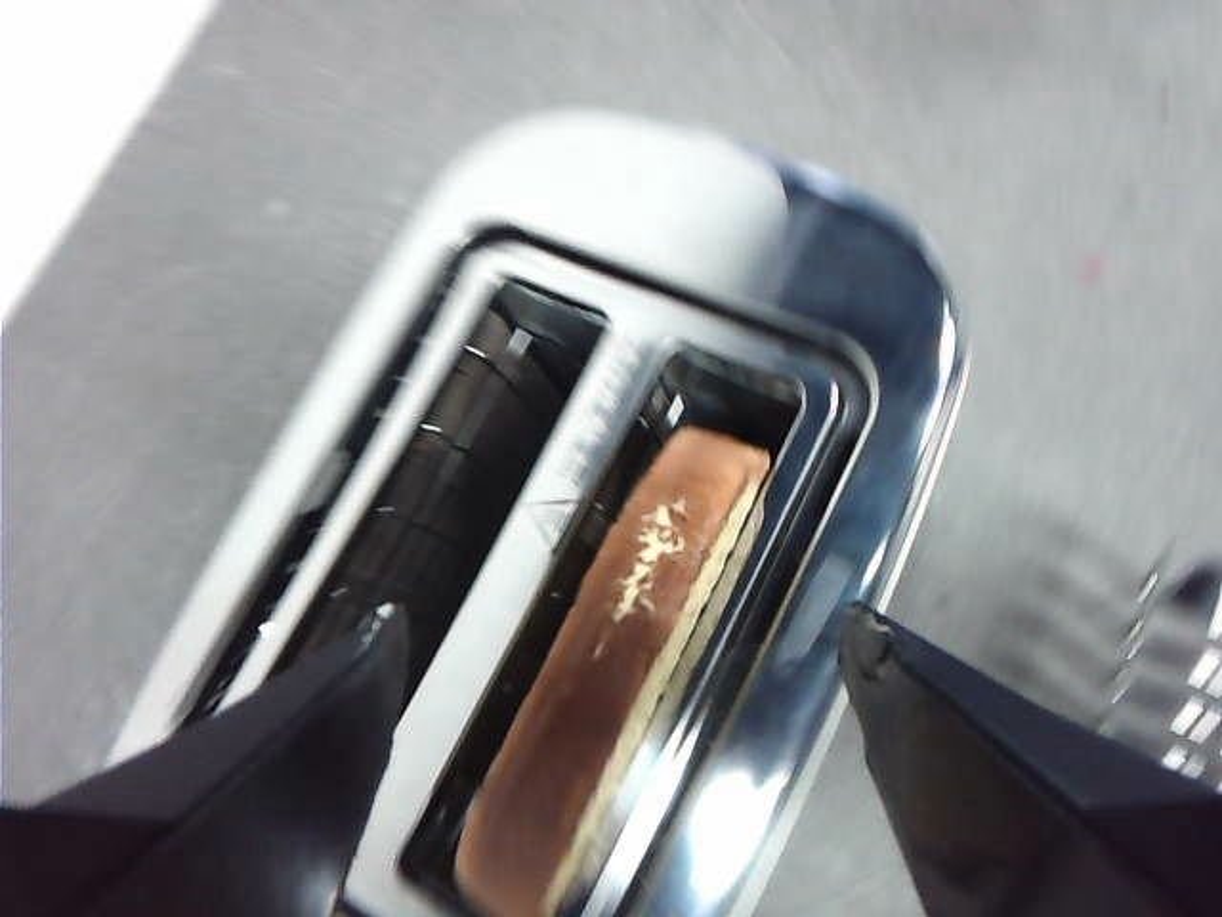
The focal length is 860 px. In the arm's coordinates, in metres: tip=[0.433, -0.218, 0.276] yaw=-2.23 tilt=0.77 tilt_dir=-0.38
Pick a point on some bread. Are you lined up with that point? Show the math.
Bread: pixel (554, 778)
Going straight down, the gripper lands at: (660, 658)
Gap right in the picture ≈ -0.019 m
Gap up in the picture ≈ -0.020 m
Picture right, in the arm's axes = (cos(yaw), sin(yaw)) = (cos(-2.23), sin(-2.23)) = (-0.612, -0.790)
Picture up, in the arm's axes = (-sin(yaw), cos(yaw)) = (0.790, -0.612)
Move = gap right × picture right + gap up × picture up = -0.019 × (-0.612, -0.790) + (-0.020) × (0.790, -0.612) = (-0.004, 0.027) m
New position = tip + move = (0.433, -0.218) + (-0.004, 0.027) = (0.429, -0.191) m
Distance to move = √((-0.004)² + 0.027²) = 0.027 m
Lined up (within 0.02 m)? 0.027 ≥ 0.02, so no
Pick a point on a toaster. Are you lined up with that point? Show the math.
Toaster: pixel (608, 281)
Going straight down, the gripper lands at: (660, 658)
Gap right in the picture ≈ -0.020 m
Gap up in the picture ≈ 0.104 m
Picture right, in the arm's axes = (cos(yaw), sin(yaw)) = (cos(-2.23), sin(-2.23)) = (-0.612, -0.790)
Picture up, in the arm's axes = (-sin(yaw), cos(yaw)) = (0.790, -0.612)
Move = gap right × picture right + gap up × picture up = -0.020 × (-0.612, -0.790) + 0.104 × (0.790, -0.612) = (0.094, -0.048) m
New position = tip + move = (0.433, -0.218) + (0.094, -0.048) = (0.527, -0.266) m
Distance to move = √(0.094² + (-0.048)²) = 0.106 m
Lined up (within 0.02 m)? 0.106 ≥ 0.02, so no
